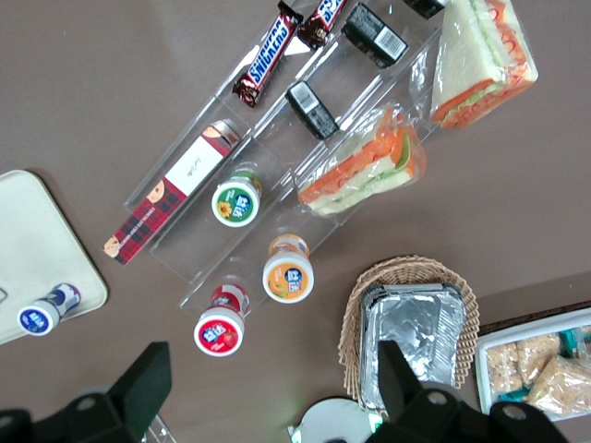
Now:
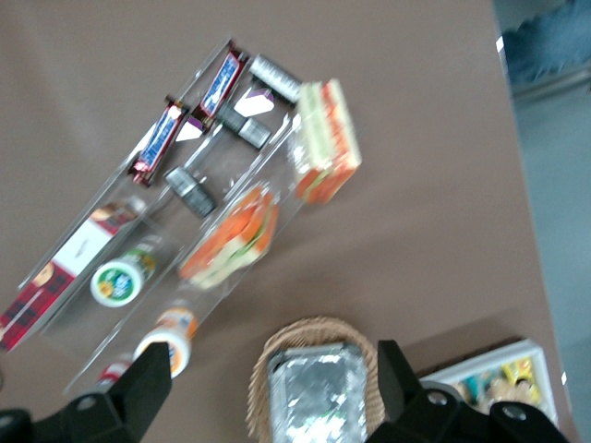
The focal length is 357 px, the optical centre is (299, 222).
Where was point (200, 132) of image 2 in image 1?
[309, 46]
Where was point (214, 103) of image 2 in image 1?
[331, 12]
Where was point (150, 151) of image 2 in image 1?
[258, 65]
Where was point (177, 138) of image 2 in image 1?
[286, 52]
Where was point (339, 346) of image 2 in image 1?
[437, 286]
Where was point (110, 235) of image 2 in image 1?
[221, 155]
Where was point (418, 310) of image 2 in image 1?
[521, 257]
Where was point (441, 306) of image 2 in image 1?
[547, 255]
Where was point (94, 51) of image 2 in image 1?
out of view
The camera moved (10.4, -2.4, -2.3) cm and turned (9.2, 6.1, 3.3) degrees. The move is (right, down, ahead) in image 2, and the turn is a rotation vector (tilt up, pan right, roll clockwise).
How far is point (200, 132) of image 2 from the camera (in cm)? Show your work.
In image 1: (309, 46)
Lens distortion: small
Without the rotation = (309, 46) rotated by (-9.2, -6.1, -3.3) degrees = (263, 113)
Shift in x = 263 - 200 = 63 px
Pixels from centre = 263 - 299 = -36 px
Depth = (focal length * move right - pixels from centre * move ahead) / shift = (357 * 10.4 - (-36) * (-2.3)) / 63 = (3712.8 - 82.8) / 63 = 3630 / 63 = 57.6 cm
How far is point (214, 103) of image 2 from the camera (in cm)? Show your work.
In image 1: (331, 12)
Lens distortion: small
Without the rotation = (331, 12) rotated by (-9.2, -6.1, -3.3) degrees = (282, 83)
Shift in x = 282 - 214 = 68 px
Pixels from centre = 282 - 299 = -17 px
Depth = (focal length * move right - pixels from centre * move ahead) / shift = (357 * 10.4 - (-17) * (-2.3)) / 68 = (3712.8 - 39.1) / 68 = 3673.7 / 68 = 54.0 cm
